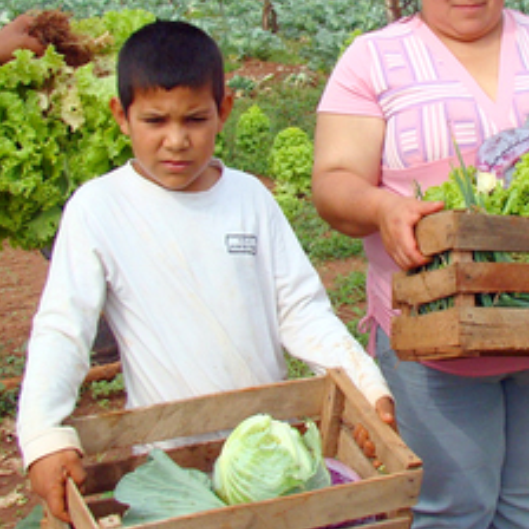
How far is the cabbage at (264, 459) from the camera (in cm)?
183.9
